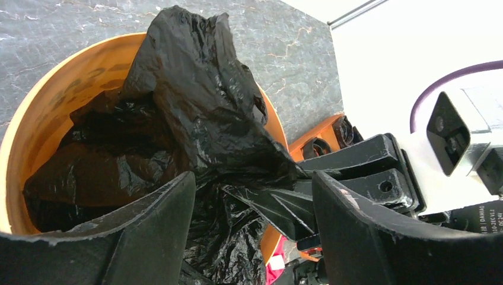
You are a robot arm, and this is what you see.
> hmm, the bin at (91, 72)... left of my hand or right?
Left
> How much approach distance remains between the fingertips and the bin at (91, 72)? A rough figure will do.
0.09 m
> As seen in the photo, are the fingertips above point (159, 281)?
Yes
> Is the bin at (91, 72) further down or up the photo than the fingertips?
Up
